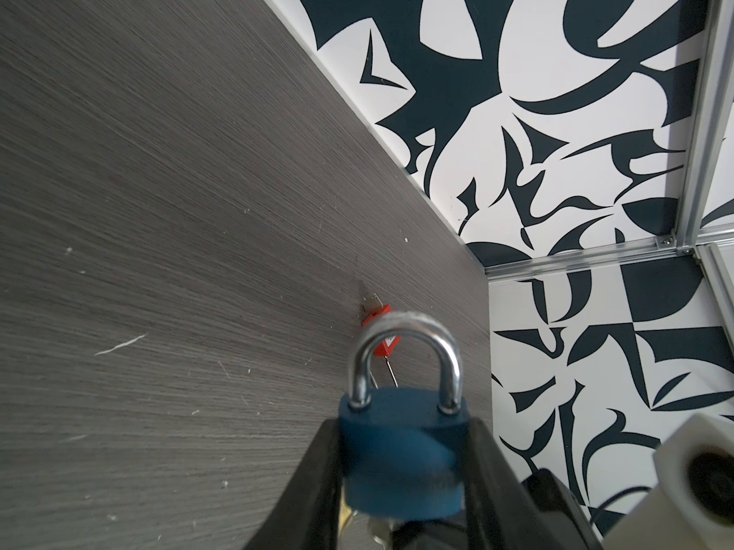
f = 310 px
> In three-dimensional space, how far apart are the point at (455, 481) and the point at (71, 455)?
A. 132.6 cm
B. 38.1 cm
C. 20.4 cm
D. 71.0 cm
C
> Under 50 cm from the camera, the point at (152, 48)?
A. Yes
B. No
A
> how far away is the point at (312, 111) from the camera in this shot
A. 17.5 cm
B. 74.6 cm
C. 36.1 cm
C
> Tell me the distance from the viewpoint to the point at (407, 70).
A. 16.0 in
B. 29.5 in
A
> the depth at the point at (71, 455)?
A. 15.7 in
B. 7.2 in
B
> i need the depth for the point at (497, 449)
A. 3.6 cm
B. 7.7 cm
B
